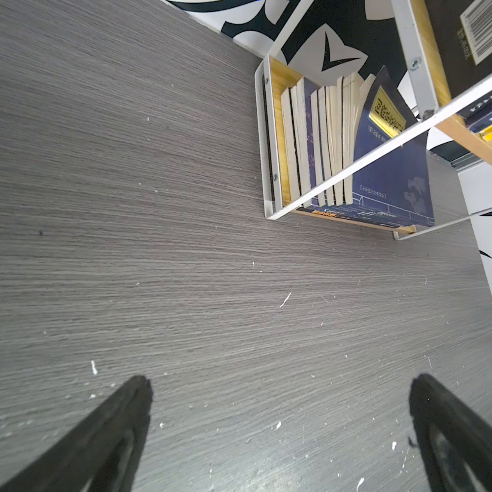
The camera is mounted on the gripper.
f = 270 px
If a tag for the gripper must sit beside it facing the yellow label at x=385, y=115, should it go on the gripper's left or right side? Right
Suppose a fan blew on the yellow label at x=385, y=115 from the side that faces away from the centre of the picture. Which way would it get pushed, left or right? Left
